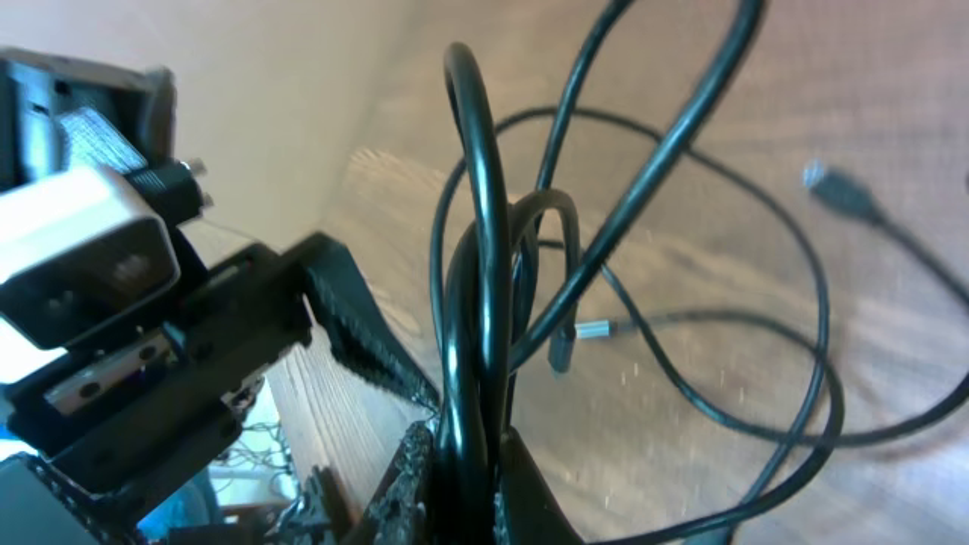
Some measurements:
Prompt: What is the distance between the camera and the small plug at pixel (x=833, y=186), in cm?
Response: About 25.2 centimetres.

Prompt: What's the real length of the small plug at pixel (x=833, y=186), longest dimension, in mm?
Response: About 47 millimetres.

